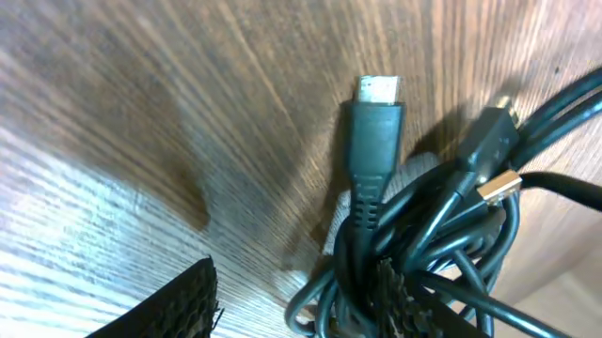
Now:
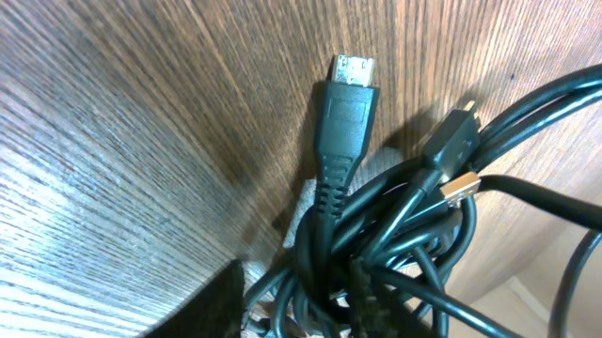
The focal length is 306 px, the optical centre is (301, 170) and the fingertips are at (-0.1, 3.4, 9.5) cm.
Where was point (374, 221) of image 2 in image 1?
[411, 225]
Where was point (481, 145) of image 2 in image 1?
[520, 142]
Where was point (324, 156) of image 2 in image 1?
[355, 174]
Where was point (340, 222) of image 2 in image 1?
[377, 230]
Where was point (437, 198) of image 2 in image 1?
[475, 200]
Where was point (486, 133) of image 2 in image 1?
[525, 129]
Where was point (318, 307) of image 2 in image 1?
[359, 312]
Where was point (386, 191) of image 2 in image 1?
[419, 197]
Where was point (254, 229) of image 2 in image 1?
[299, 237]
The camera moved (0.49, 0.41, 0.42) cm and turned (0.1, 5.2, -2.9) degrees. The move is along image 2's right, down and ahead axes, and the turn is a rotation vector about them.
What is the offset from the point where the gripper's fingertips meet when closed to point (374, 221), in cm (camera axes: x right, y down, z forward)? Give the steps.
Match in image 1: (411, 225)
Lens distortion: small
With the camera's turn undone = (411, 225) rotated by (-0.1, -5.2, 2.9) degrees = (378, 229)
Disparity in y = 229 − 221 = 8 px, too small to triangulate
Estimated depth ≈ 10.5 cm
Right of the camera = (x − centre x) × depth ÷ focal length = (374 − 301) × 10.5 ÷ 306 = 2.5 cm
Down from the camera = (y − centre y) × depth ÷ focal length = (221 − 170) × 10.5 ÷ 306 = 1.8 cm
Offset = (right, down, depth) − fingertips = (2.5, 1.8, 10.5) − (-0.1, 3.4, 9.5) = (2.6, -1.6, 1.0) cm
Would the fingertips close on that exact spot? no
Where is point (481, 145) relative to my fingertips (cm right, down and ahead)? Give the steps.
Match in image 1: (520, 142)
Lens distortion: small
With the camera's turn undone = (520, 142) rotated by (-0.1, -5.2, 2.9) degrees = (481, 154)
Disparity in y = 154 − 145 = 9 px, too small to triangulate
Estimated depth ≈ 10.8 cm
Right of the camera = (x − centre x) × depth ÷ focal length = (481 − 301) × 10.8 ÷ 306 = 6.4 cm
Down from the camera = (y − centre y) × depth ÷ focal length = (145 − 170) × 10.8 ÷ 306 = -0.9 cm
Offset = (right, down, depth) − fingertips = (6.4, -0.9, 10.8) − (-0.1, 3.4, 9.5) = (6.5, -4.3, 1.3) cm
Would the fingertips close on that exact spot? no
